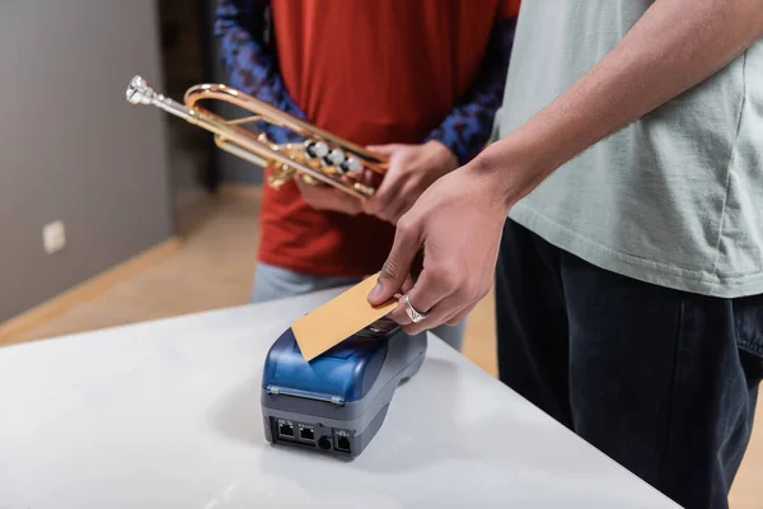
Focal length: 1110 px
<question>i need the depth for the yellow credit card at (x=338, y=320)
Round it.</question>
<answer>~88 cm</answer>
